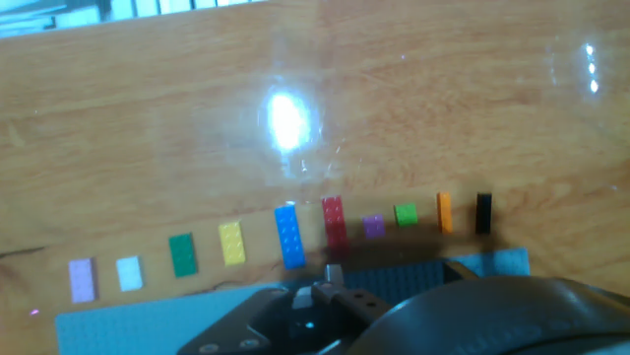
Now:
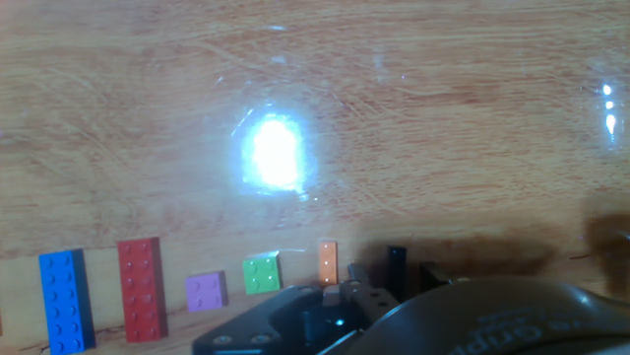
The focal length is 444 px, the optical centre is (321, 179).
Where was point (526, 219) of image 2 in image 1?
[558, 172]
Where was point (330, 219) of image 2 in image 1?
[442, 179]
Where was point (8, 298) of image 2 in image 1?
[249, 237]
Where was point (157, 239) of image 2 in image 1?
[340, 196]
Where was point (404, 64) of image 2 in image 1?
[484, 81]
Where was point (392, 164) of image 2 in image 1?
[478, 143]
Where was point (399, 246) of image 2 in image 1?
[486, 193]
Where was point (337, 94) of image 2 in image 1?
[443, 101]
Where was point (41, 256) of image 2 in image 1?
[276, 210]
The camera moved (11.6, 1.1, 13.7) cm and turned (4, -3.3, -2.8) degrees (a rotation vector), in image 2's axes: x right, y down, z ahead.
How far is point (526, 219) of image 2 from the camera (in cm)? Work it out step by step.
In image 1: (558, 172)
Lens distortion: small
With the camera's turn undone = (558, 172) rotated by (-4, 3.3, 2.8) degrees = (592, 216)
Parallax in x = 592 - 526 = 66 px
Pixels from centre = 592 - 321 = 271 px
Depth = (focal length · move right - pixels from centre · move ahead) / parallax = (444 · 11.6 - 271 · 13.7) / 66 = (5150.4 - 3712.7) / 66 = 1437.7 / 66 = 21.8 cm
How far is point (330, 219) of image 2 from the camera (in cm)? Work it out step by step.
In image 1: (442, 179)
Lens distortion: small
With the camera's turn undone = (442, 179) rotated by (-4, 3.3, 2.8) degrees = (469, 217)
Parallax in x = 469 - 330 = 139 px
Pixels from centre = 469 - 321 = 148 px
Depth = (focal length · move right - pixels from centre · move ahead) / parallax = (444 · 11.6 - 148 · 13.7) / 139 = (5150.4 - 2027.6) / 139 = 3122.8 / 139 = 22.5 cm
